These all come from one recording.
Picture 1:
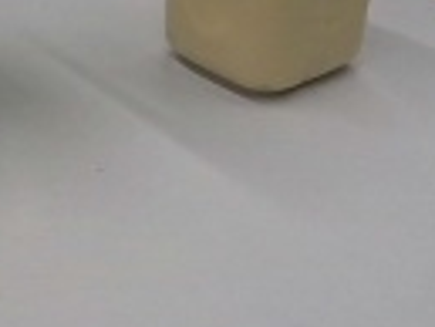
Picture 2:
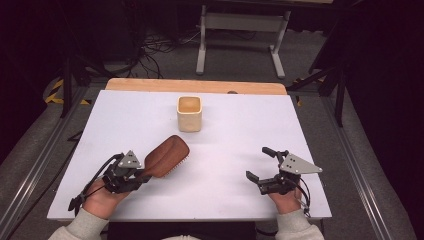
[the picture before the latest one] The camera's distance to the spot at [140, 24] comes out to 41.5 cm.
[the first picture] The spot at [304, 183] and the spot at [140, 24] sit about 16.7 cm from each other.
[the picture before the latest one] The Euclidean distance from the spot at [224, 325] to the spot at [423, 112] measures 17.3 cm.
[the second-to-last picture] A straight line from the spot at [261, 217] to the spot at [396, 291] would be 5.5 cm long.
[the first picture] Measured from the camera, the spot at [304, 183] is 29.6 cm away.
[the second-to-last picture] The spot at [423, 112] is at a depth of 35.2 cm.
